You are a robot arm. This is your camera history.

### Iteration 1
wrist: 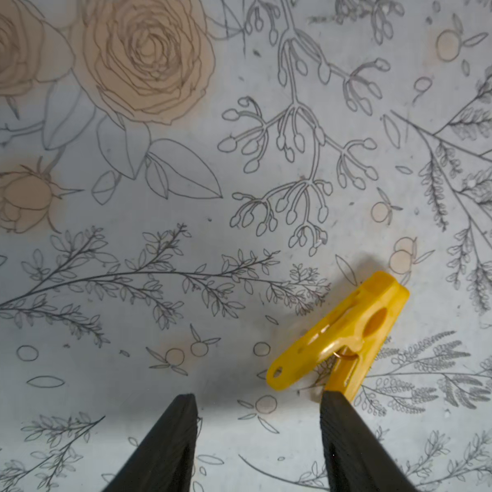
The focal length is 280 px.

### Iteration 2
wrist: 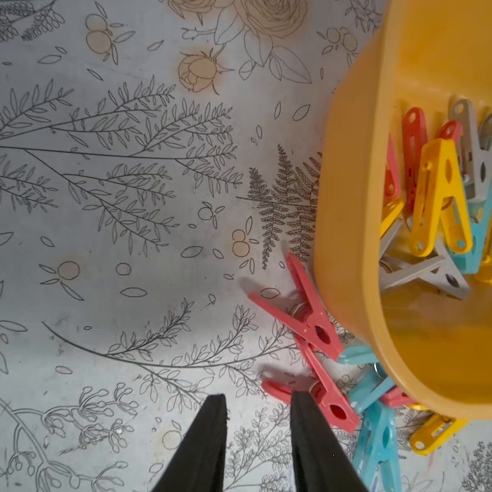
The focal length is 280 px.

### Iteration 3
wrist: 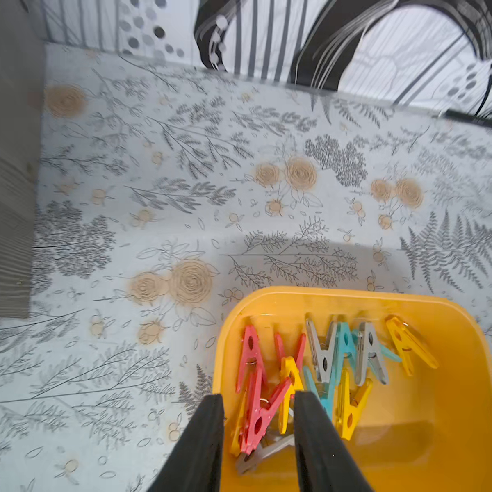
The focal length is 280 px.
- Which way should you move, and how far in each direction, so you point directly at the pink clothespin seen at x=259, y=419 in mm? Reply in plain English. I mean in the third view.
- 6 millimeters to the right and 137 millimeters down.
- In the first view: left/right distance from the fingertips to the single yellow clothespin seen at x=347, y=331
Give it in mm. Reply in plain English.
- About 32 millimeters to the right, I think.
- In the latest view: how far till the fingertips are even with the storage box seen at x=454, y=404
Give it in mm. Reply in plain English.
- Approximately 114 millimeters.
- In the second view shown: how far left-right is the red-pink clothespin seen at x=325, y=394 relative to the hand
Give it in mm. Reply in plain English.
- Should be 37 millimeters to the right.
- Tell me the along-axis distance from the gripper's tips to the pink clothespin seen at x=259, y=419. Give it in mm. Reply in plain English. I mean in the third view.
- Looks like 83 millimeters.
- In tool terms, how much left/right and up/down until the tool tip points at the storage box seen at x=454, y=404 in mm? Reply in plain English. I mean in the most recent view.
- Slide 198 millimeters to the right and 165 millimeters down.
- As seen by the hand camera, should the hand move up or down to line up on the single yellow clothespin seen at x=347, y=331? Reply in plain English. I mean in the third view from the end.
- It's up.
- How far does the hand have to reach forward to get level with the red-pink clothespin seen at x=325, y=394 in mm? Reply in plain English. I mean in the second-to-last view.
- Roughly 33 millimeters ahead of the tips.
